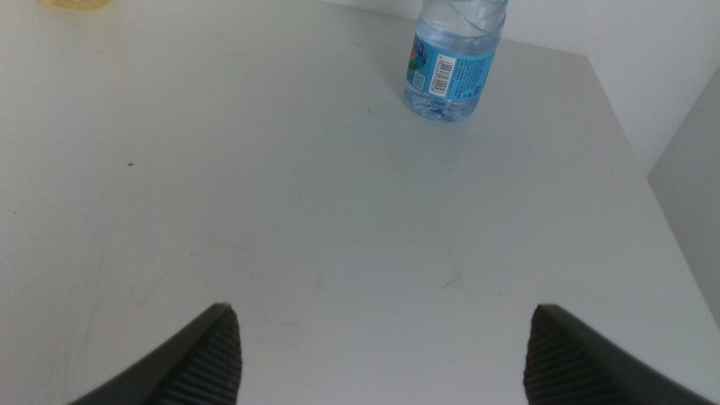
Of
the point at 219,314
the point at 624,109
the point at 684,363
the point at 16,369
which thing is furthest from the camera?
the point at 624,109

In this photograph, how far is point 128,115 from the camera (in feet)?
1.198

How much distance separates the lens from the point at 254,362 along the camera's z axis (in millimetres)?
240

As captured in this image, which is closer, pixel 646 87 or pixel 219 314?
pixel 219 314

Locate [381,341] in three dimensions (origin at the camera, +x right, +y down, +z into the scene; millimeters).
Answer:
(11, 71, 260)

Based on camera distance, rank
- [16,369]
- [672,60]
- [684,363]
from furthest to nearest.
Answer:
[672,60], [684,363], [16,369]

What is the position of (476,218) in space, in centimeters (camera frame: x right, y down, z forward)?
(7.9, 1.2, 34.4)

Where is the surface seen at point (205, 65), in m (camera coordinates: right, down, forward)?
(-0.132, -0.116, 0.436)

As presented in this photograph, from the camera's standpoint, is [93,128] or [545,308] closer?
[545,308]

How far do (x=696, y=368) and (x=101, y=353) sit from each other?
306 millimetres

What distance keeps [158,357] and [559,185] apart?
356 mm

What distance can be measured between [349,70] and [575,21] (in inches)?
10.73

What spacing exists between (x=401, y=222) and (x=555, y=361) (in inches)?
8.93

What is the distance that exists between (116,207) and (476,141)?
0.888 ft

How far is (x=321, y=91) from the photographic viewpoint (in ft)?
1.428

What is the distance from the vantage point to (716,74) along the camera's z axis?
57.6 cm

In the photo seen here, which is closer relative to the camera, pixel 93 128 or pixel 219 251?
pixel 219 251

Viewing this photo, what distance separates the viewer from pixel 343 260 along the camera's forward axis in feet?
0.971

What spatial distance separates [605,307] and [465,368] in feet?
0.347

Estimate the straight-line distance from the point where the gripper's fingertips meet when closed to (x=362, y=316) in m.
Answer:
0.154

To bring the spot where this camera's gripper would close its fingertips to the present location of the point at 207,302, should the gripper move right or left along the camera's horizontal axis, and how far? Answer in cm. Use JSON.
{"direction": "left", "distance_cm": 8.4}

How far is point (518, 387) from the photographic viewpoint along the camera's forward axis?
253 millimetres

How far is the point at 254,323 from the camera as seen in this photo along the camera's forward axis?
0.256 m

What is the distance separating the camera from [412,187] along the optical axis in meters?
0.358

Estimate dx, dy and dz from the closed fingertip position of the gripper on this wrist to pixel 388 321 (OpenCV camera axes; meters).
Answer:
(0.009, 0.032, 0.151)

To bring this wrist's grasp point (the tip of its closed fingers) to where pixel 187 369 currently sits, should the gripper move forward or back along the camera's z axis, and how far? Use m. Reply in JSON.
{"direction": "back", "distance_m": 0.031}

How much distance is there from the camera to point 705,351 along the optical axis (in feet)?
0.951
